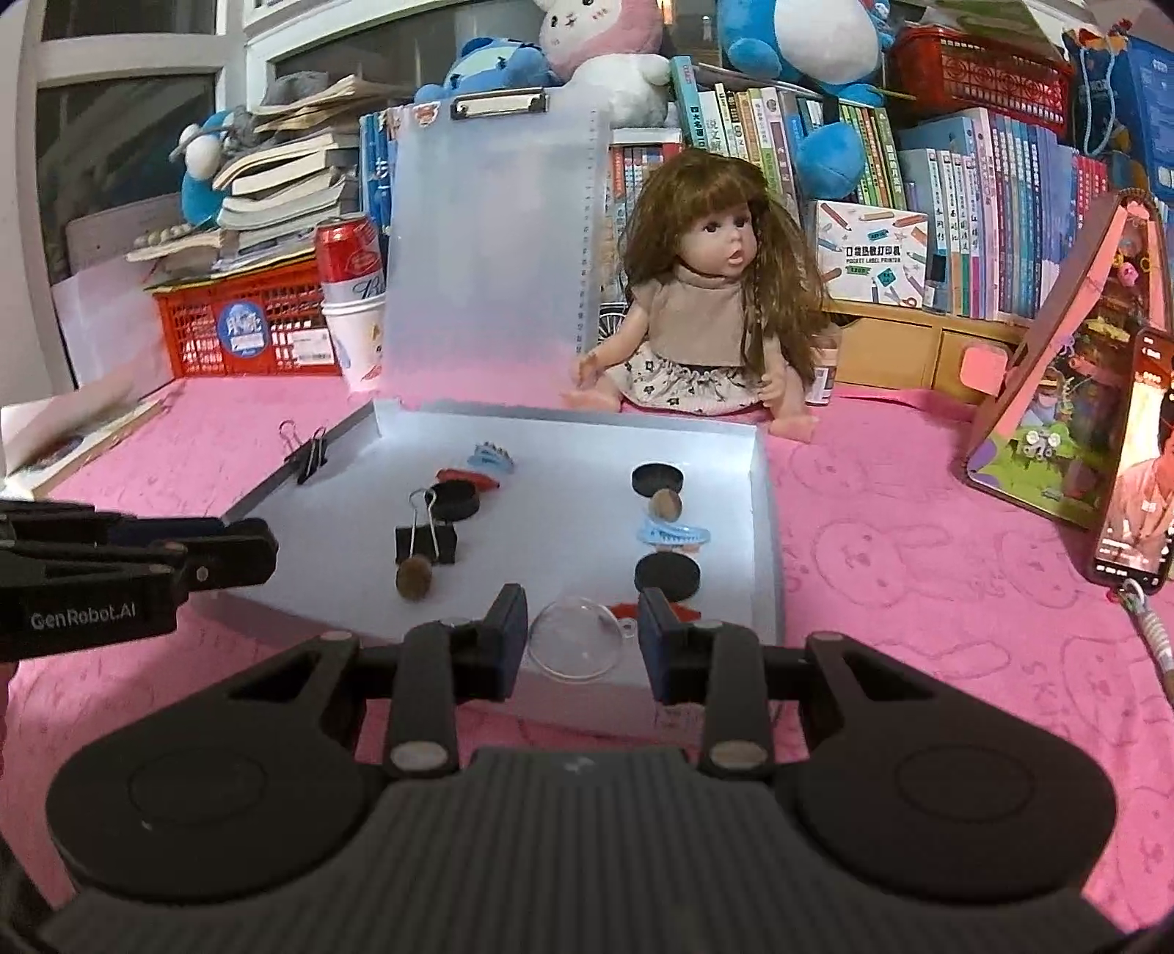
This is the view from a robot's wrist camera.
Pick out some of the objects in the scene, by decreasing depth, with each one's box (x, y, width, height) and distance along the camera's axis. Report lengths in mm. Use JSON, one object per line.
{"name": "red plastic basket", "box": [153, 258, 187, 119], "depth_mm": 591}
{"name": "white paper cup", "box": [322, 295, 63, 97], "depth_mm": 506}
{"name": "clear plastic clipboard", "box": [384, 90, 224, 300], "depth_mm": 487}
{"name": "red soda can", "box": [315, 213, 70, 91], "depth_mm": 467}
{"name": "doll with brown hair", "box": [564, 149, 263, 292], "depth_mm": 432}
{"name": "blue hair clip", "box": [467, 443, 47, 31], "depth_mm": 371}
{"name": "black round disc", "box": [631, 462, 53, 36], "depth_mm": 353}
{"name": "black binder clip", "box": [278, 419, 49, 66], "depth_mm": 341}
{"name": "black round disc", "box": [431, 479, 48, 43], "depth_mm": 326}
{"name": "white shallow box", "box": [200, 401, 584, 342], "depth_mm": 320}
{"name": "brown nut", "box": [649, 488, 33, 34], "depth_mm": 314}
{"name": "blue hair clip", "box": [638, 517, 73, 30], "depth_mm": 302}
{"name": "black binder clip", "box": [394, 488, 64, 78], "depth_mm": 287}
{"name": "black round disc", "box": [635, 552, 66, 50], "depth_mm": 269}

